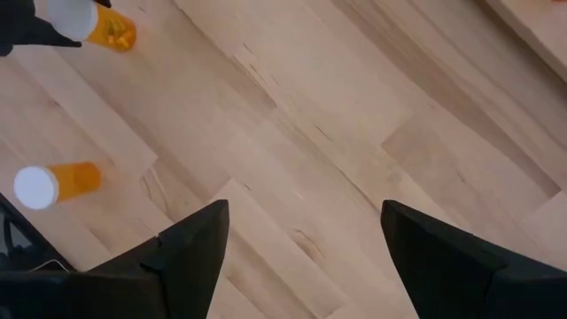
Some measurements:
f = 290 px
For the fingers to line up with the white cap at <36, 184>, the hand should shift 25.8cm left.
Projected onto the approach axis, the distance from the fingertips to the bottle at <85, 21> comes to 18.9cm.
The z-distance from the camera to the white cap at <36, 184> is 28.5cm.
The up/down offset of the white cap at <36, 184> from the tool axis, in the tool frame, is 6.6cm down.
